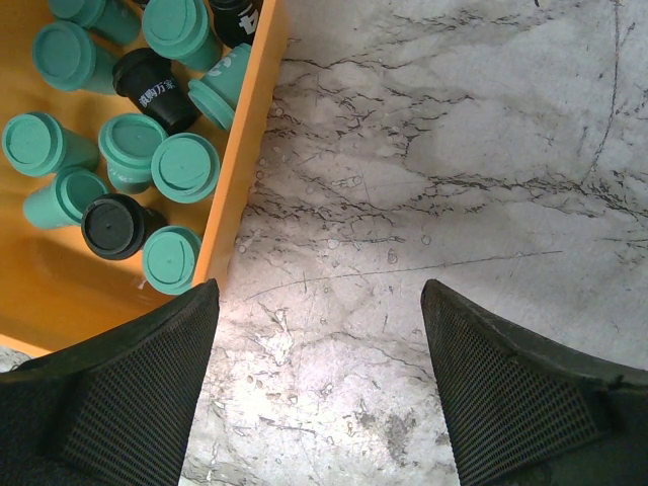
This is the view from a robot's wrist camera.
### Give the along-axis distance from the fingertip plane to the shallow orange plastic tray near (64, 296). Tell me briefly.
Still 2.1 inches.

### Looking at the image, how far left or right of the fingertips is the shallow orange plastic tray? Tell me briefly.
For the shallow orange plastic tray: 6.3 inches left.

